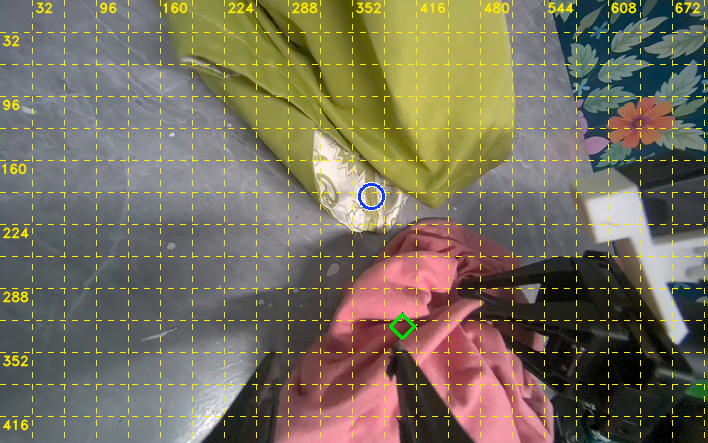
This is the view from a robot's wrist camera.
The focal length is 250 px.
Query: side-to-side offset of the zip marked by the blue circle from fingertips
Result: It's 30 millimetres to the right.
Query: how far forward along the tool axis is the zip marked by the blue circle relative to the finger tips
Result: The zip marked by the blue circle: 152 millimetres.
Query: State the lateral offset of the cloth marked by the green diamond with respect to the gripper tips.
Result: Close to 40 millimetres to the right.
